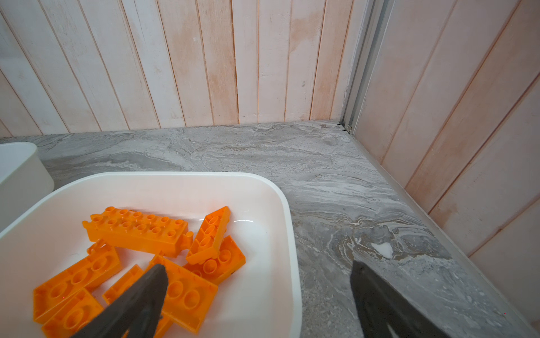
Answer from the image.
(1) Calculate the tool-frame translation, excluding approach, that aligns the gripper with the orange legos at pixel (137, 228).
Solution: 122 mm left; 56 mm down
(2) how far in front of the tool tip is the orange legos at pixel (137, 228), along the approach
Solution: about 87 mm
